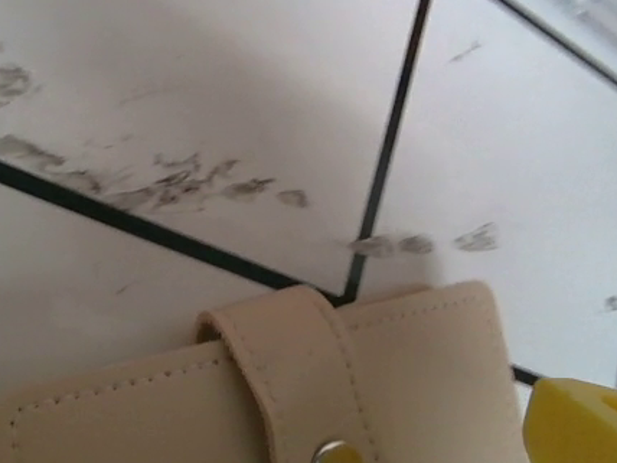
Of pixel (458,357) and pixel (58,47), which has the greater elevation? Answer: pixel (458,357)
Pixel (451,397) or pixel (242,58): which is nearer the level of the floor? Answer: pixel (242,58)
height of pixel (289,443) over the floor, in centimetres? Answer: 2.6 centimetres
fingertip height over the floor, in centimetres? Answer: 2.1 centimetres
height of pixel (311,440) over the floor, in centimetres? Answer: 2.7 centimetres
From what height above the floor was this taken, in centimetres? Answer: 10.9 centimetres
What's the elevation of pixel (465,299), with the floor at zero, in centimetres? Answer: 2.0 centimetres
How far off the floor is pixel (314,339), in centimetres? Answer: 2.4 centimetres
